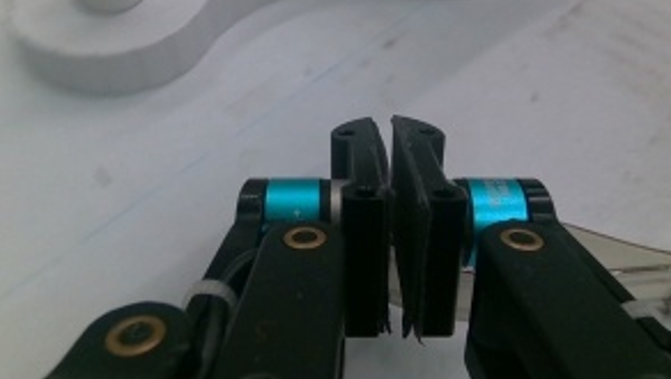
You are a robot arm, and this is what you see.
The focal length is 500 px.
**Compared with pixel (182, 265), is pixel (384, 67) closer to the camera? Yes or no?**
No.

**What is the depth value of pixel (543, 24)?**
Looks like 172 mm.

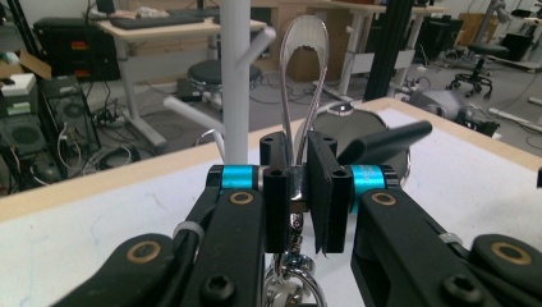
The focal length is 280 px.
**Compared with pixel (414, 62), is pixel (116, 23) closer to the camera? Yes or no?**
Yes.

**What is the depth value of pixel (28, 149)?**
Looks like 1163 mm.

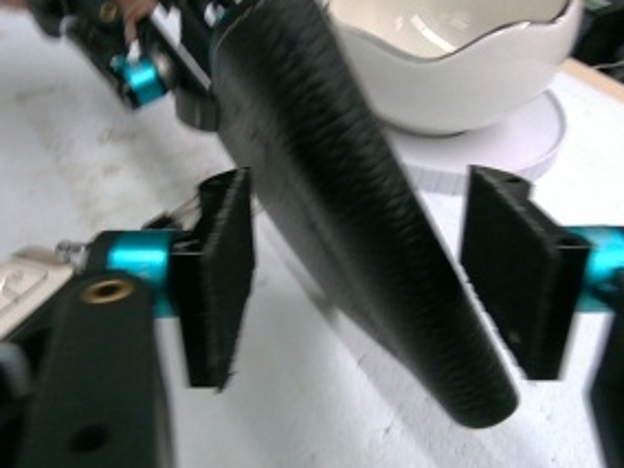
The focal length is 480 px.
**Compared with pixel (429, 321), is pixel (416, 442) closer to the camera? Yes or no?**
No.

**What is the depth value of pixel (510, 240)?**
Looks like 94 mm.

